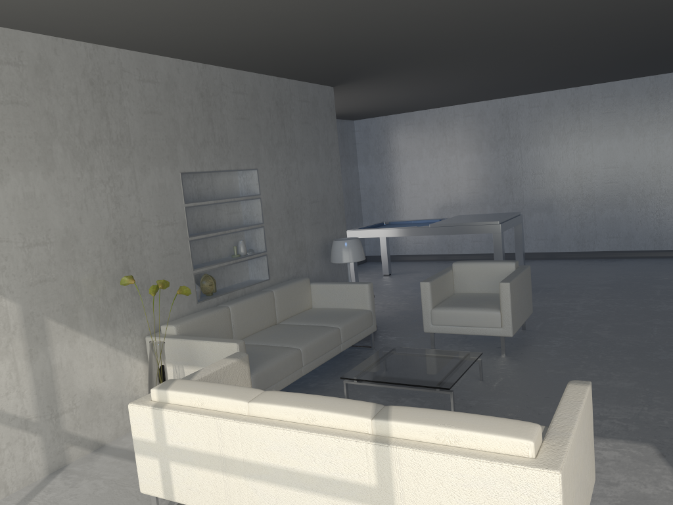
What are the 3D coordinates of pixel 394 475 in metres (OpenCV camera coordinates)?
(0.20, 0.77, 2.02)

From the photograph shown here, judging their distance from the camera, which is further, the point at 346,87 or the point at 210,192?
the point at 346,87

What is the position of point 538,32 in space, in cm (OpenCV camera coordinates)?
(158, -172, 455)

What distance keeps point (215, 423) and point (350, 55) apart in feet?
10.9

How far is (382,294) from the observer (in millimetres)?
7465

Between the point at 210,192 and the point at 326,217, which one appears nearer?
the point at 210,192

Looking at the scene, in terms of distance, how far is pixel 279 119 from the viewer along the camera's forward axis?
17.7ft

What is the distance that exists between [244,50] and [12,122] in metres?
1.68

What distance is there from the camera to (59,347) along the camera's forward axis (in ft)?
11.2

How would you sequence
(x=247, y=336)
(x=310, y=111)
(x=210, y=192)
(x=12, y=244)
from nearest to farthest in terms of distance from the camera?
1. (x=12, y=244)
2. (x=247, y=336)
3. (x=210, y=192)
4. (x=310, y=111)

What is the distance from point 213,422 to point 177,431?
0.23 metres

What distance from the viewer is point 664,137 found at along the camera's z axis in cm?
792

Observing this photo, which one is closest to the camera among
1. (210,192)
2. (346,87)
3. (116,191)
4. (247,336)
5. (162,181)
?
(116,191)

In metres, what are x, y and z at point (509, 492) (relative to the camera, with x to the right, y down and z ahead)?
(0.54, 0.75, 1.82)

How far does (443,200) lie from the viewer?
377 inches

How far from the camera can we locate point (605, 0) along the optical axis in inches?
149

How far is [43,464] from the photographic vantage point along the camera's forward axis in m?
3.31

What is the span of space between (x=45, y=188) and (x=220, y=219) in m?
1.76

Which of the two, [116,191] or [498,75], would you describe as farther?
[498,75]

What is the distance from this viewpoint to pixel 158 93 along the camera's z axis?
4.12 m

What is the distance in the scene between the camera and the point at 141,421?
2.64 meters

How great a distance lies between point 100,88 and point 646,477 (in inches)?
147

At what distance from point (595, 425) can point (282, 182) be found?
331 cm
